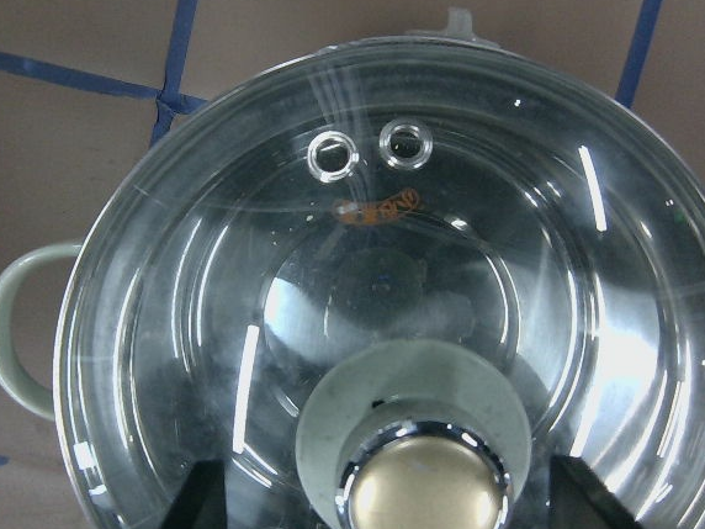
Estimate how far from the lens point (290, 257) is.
24.0 centimetres.

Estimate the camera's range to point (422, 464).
14.0 centimetres.

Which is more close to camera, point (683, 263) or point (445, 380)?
Point (445, 380).

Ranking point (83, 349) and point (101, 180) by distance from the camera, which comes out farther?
Point (101, 180).

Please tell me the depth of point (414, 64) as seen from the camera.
18.2 centimetres.

